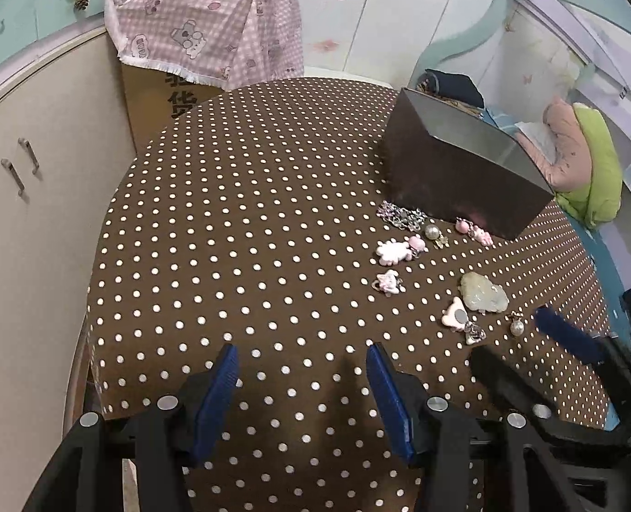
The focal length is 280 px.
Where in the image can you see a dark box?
[455,185]

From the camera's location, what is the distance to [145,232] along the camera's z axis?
0.159 metres

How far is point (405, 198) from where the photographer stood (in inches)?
8.27

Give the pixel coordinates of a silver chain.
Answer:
(402,213)

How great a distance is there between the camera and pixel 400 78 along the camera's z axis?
138.3cm

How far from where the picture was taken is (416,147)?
0.590ft

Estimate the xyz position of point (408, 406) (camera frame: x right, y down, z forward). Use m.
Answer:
(0.029, 0.046, 0.075)

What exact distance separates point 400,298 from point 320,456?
0.104 meters

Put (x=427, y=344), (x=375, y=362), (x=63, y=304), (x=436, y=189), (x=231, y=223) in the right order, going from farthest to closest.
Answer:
(x=63, y=304) > (x=436, y=189) > (x=231, y=223) > (x=427, y=344) > (x=375, y=362)

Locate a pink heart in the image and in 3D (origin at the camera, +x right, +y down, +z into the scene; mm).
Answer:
[455,315], at (91, 37, 164)

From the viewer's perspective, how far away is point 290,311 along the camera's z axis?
15.0 cm

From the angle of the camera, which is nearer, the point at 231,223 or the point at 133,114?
the point at 231,223

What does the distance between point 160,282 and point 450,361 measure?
179mm

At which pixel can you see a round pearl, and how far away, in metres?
[432, 232], 0.201 metres

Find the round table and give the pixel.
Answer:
[258,255]

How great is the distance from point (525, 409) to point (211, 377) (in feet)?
0.406

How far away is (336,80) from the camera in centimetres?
37.1

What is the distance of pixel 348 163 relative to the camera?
0.241m

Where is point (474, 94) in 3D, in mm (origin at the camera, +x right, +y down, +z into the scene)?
(851, -885, 1164)

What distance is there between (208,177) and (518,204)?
25.5 centimetres

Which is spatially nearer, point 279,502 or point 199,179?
point 279,502

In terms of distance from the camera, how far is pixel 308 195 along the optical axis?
0.205m

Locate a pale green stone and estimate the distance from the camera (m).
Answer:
(485,292), 0.176 m
